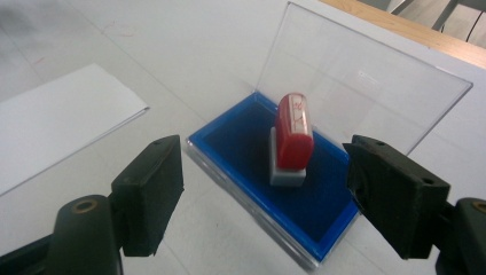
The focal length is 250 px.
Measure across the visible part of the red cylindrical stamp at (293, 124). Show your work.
Actual span ≈ 5.1 cm
Endpoints: (293, 93), (295, 168)
Span in the image = √((295 − 293)² + (168 − 93)²) = 75 px
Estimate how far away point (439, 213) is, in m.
0.068
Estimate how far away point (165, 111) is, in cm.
24.6
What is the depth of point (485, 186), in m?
0.208
